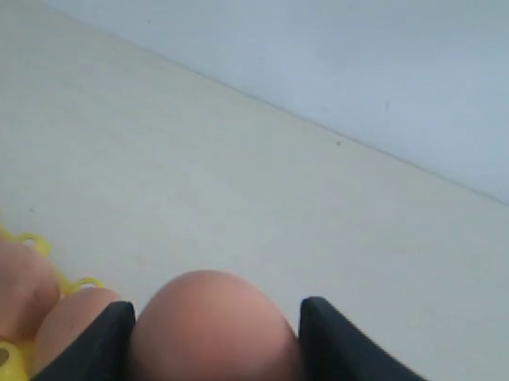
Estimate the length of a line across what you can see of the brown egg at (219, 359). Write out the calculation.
Actual size ≈ 3.8 cm
Opposite edges: (128, 359), (301, 359)
Apparent size = 301 − 128 = 173 px
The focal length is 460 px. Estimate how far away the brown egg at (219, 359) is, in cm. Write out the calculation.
Distance = focal length × actual size / apparent size = 460 × 3.8 / 173 = 10.1 cm
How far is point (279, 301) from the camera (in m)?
0.282
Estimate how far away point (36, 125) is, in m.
0.396
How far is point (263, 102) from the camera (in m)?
0.432
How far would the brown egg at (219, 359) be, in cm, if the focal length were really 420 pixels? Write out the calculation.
Distance = focal length × actual size / apparent size = 420 × 3.8 / 173 = 9.2 cm
